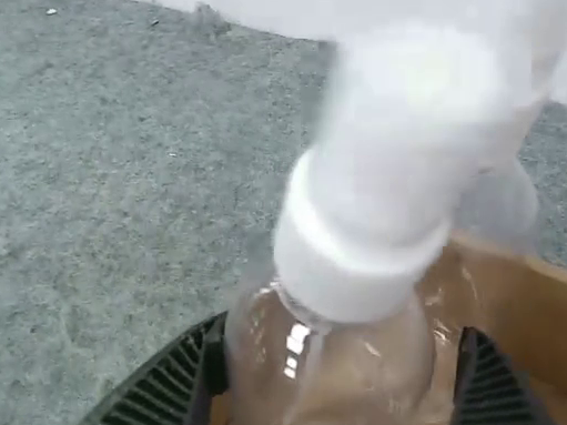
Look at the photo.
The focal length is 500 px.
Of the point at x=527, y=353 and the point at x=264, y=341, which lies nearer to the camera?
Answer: the point at x=264, y=341
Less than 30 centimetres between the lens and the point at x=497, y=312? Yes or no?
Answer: yes
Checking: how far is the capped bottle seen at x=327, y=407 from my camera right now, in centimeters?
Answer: ~11 centimetres
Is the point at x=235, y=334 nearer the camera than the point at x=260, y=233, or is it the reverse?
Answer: the point at x=235, y=334
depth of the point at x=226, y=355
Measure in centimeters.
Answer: ~11 centimetres
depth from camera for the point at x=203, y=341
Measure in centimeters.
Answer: ~11 centimetres
